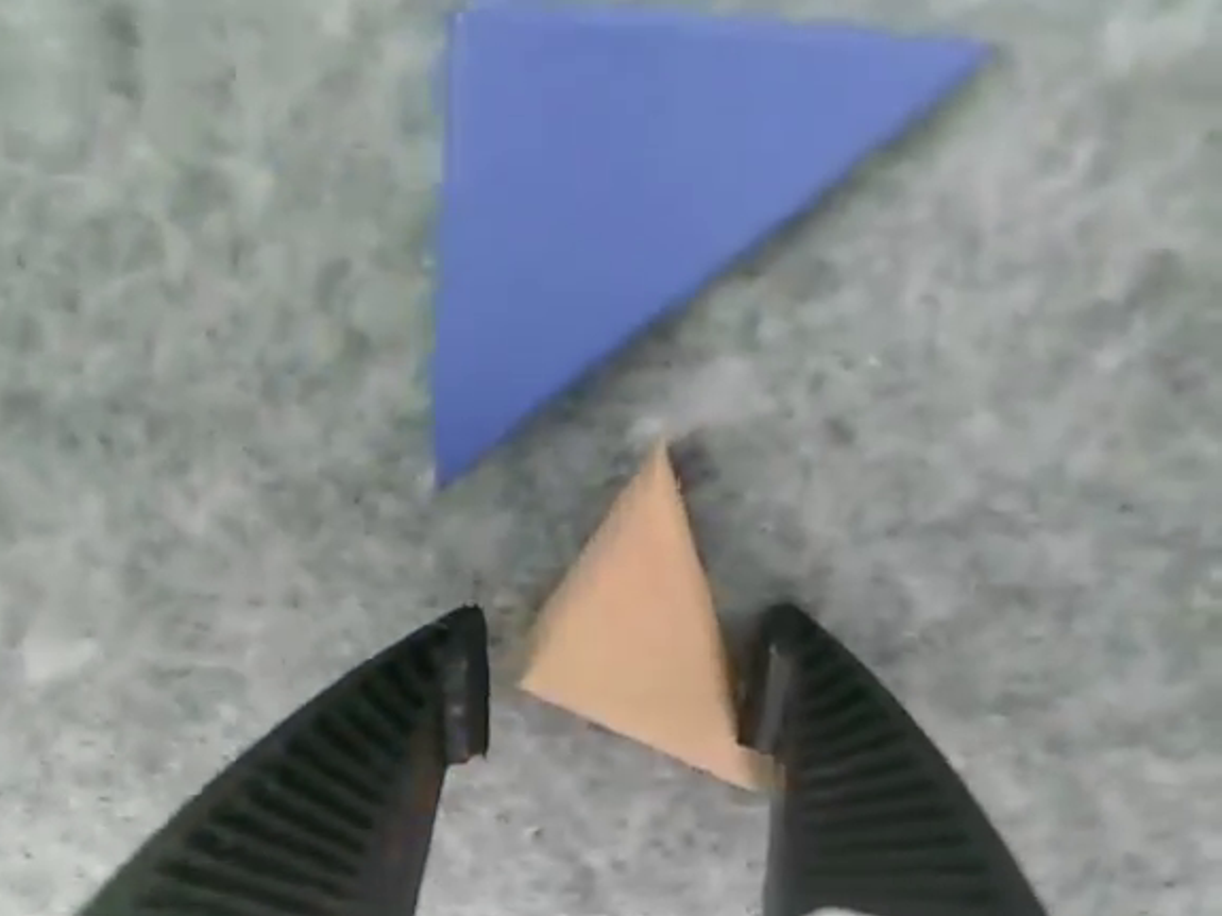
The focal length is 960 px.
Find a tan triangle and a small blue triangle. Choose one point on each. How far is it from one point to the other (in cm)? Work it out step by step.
Tan triangle: pixel (630, 657), depth ≈ 11.4 cm
Small blue triangle: pixel (630, 147), depth ≈ 9.2 cm
Difference across the image ≈ 5.3 cm
Depth difference = 11.4 − 9.2 = 2.2 cm
Total distance = √(difference across the image² + depth difference²) = √(5.3² + 2.2²) = 5.7 cm
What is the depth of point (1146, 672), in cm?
11.8
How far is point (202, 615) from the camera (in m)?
0.124
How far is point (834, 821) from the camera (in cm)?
9.0
